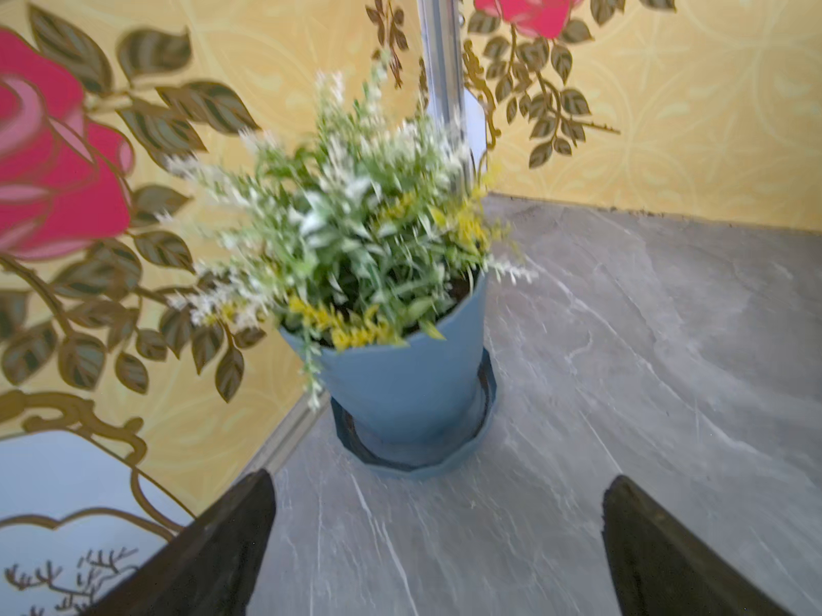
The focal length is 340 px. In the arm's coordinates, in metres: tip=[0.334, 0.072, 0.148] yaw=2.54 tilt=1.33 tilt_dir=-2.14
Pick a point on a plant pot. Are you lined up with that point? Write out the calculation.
Plant pot: pixel (403, 384)
Going straight down, the gripper lands at: (464, 608)
Error right in the picture ≈ -0.020 m
Error up in the picture ≈ 0.074 m
Picture right, in the arm's axes = (cos(yaw), sin(yaw)) = (cos(2.54), sin(2.54)) = (-0.824, 0.566)
Picture up, in the arm's axes = (-sin(yaw), cos(yaw)) = (-0.566, -0.824)
Move = error right × picture right + error up × picture up = -0.020 × (-0.824, 0.566) + 0.074 × (-0.566, -0.824) = (-0.025, -0.072) m
New position = tip + move = (0.334, 0.072) + (-0.025, -0.072) = (0.309, 0.000) m
Length of the move = √((-0.025)² + (-0.072)²) = 0.076 m
Lined up (within 0.02 m)? 0.076 ≥ 0.02, so no
